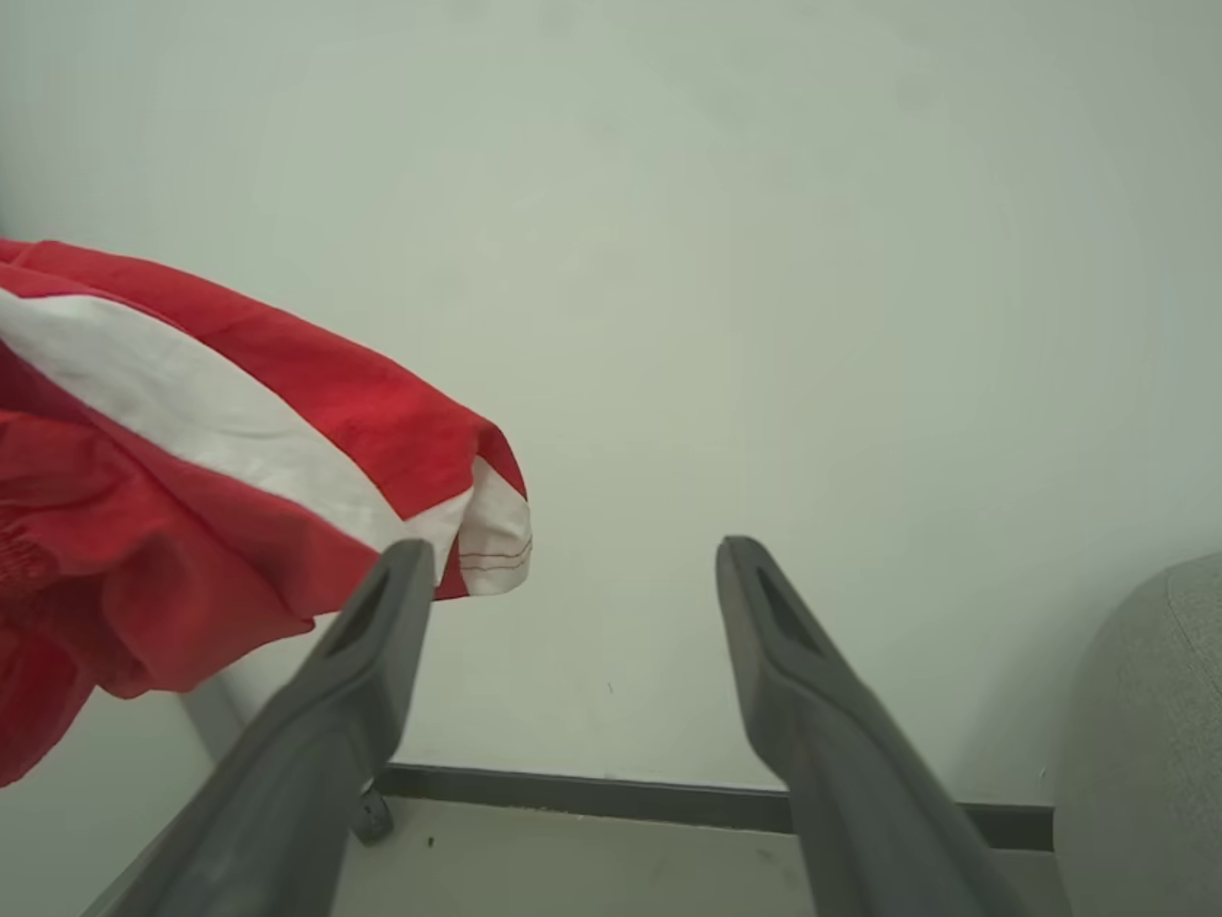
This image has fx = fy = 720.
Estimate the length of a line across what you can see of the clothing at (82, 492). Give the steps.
Real size ≈ 14.2 cm
Endpoints: (35, 762), (125, 257)
Apparent size = √((125 - 35)² + (762 - 257)²) = 513 px
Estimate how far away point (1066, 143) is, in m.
0.392
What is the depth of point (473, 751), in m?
0.804
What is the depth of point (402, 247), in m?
0.555
